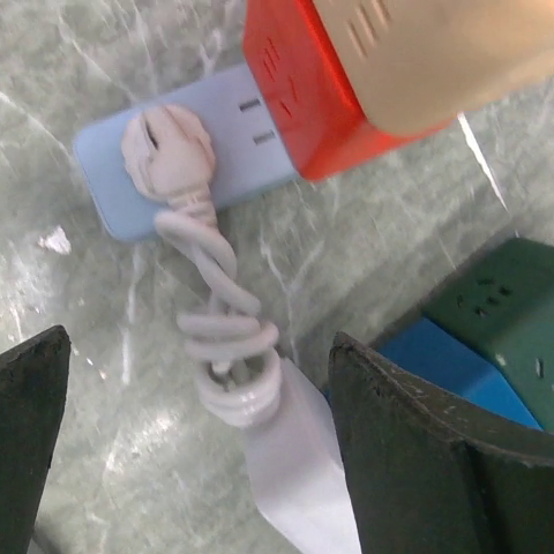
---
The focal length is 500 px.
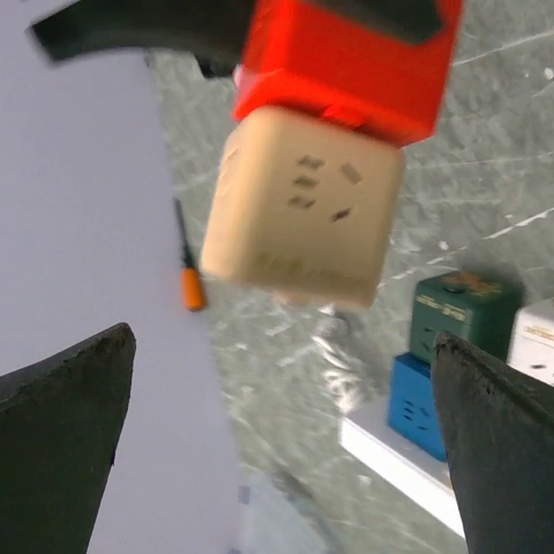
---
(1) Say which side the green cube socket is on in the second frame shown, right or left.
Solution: Right.
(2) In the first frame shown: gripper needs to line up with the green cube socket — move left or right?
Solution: Right.
